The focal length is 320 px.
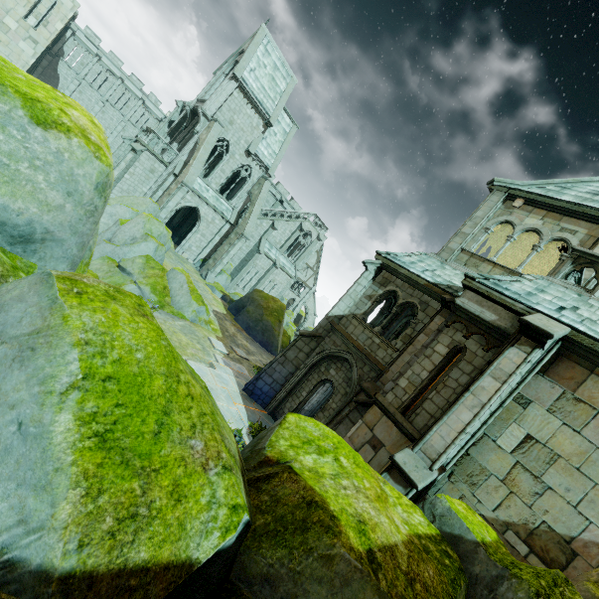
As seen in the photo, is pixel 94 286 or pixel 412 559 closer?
pixel 94 286

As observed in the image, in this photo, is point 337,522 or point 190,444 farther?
point 337,522

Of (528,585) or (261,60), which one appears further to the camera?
(261,60)

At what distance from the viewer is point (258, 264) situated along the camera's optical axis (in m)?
38.3

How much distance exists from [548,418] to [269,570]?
7.37 meters

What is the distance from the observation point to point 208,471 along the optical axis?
193 centimetres

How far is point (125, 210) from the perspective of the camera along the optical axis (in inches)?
921

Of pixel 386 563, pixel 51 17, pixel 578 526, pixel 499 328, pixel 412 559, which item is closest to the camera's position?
pixel 386 563

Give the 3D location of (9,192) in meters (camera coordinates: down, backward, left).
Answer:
(-1.15, -3.49, 3.11)

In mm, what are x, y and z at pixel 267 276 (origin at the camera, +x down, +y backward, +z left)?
(-2803, -39207, 3888)

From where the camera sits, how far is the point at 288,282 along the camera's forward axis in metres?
42.2

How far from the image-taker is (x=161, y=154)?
109ft

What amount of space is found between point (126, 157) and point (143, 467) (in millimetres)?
31478

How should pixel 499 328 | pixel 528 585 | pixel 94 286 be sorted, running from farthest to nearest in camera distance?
pixel 499 328, pixel 528 585, pixel 94 286

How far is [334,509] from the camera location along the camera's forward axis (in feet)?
8.43

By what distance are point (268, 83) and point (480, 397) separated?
108 ft

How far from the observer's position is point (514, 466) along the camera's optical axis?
6.78 metres

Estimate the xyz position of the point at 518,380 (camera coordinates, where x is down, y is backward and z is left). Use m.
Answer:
(1.87, -7.18, -5.02)

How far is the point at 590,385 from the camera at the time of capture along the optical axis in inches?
262

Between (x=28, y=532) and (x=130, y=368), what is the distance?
0.84 meters

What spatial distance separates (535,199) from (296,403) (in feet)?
41.5

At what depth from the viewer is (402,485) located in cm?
687

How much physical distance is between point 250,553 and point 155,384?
4.44 feet
